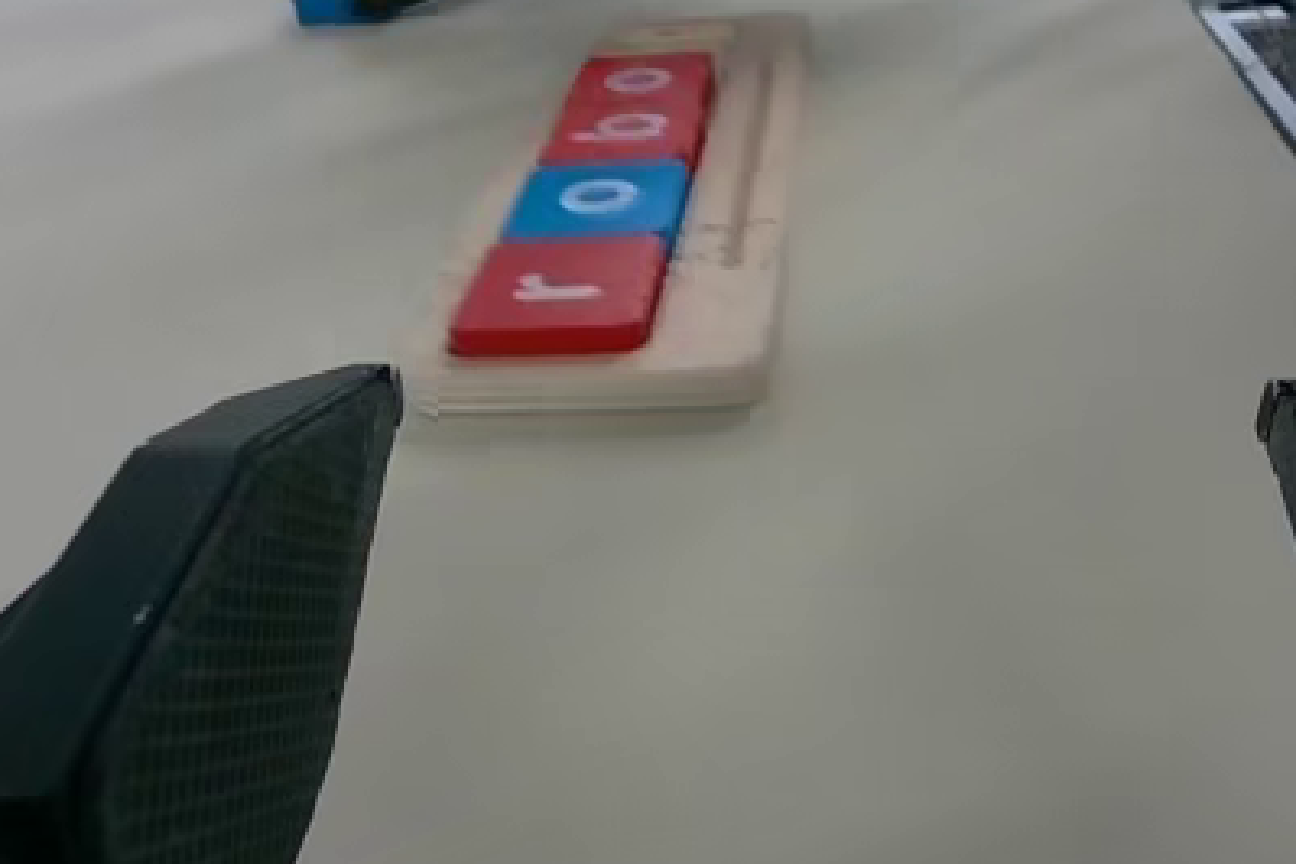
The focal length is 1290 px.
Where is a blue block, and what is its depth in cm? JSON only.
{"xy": [566, 199], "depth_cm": 23.3}
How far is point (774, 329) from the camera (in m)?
0.202
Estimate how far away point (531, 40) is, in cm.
33.4
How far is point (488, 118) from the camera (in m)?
0.295
